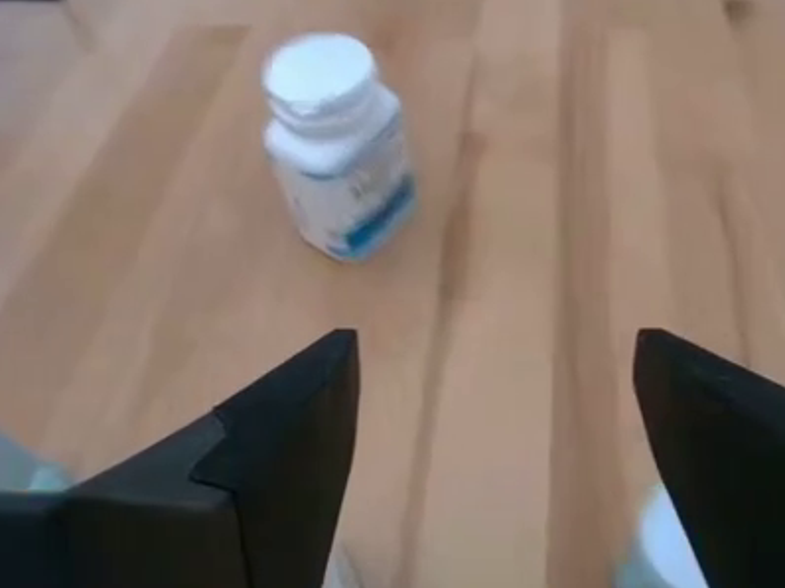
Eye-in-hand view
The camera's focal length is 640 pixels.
Wrist camera up/down from the gripper's centerline toward the white bottle located at (336,145)	Up
the white bottle located at (336,145) horizontal side vs hand	Left
